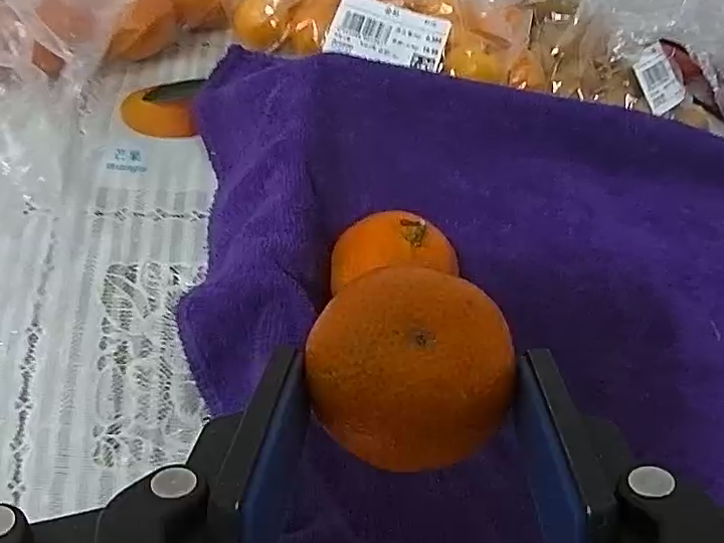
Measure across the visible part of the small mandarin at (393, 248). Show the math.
True size ≈ 3.8 cm
Opposite edges: (330, 259), (447, 239)
Size in pixels = √((447 - 330)² + (259 - 239)²) = 119 px
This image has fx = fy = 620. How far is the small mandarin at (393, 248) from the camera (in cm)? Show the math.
Distance from the camera = focal length × true size / size in pixels = 620 × 3.8 / 119 = 19.8 cm
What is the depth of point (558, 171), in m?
0.29
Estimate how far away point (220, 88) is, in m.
0.26
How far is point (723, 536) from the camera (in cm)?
6.3
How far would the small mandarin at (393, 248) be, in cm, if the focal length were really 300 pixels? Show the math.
Distance from the camera = focal length × true size / size in pixels = 300 × 3.8 / 119 = 9.6 cm
